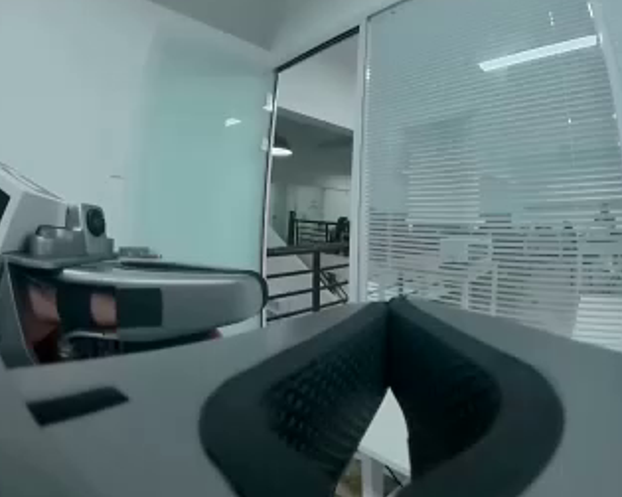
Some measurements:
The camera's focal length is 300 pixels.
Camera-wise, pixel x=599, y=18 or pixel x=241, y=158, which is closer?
pixel x=599, y=18

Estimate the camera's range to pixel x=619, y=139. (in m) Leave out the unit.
0.53

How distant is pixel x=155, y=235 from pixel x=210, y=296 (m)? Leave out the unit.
1.86

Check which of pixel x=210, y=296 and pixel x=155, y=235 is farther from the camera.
pixel x=155, y=235

